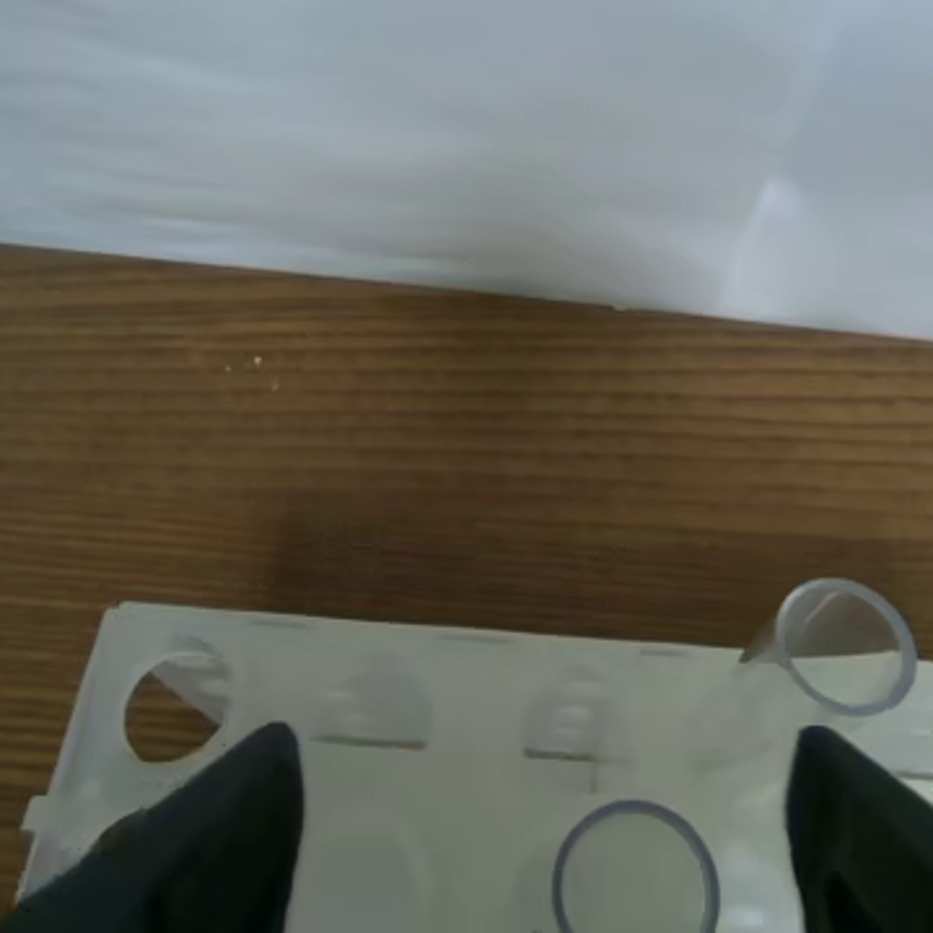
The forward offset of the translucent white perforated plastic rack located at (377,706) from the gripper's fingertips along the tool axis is 2.9cm.
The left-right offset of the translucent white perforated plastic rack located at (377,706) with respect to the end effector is 2.7cm left.
